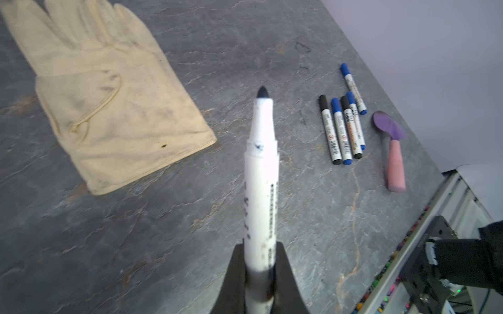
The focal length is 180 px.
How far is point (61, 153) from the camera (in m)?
0.168
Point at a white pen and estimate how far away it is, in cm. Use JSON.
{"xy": [261, 155], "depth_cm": 5.9}
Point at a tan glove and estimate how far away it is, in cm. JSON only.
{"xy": [128, 123], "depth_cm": 19.6}
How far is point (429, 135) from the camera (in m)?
0.477
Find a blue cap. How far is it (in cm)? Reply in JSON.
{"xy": [336, 105], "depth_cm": 35.7}
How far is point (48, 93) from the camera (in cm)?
17.2
